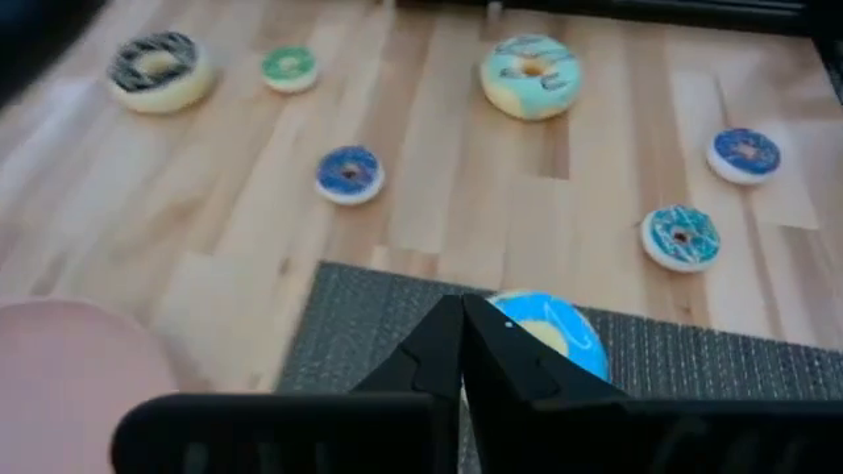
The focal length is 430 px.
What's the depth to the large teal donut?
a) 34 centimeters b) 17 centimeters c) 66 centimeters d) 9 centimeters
a)
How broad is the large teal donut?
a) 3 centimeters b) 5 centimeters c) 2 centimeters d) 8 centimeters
d)
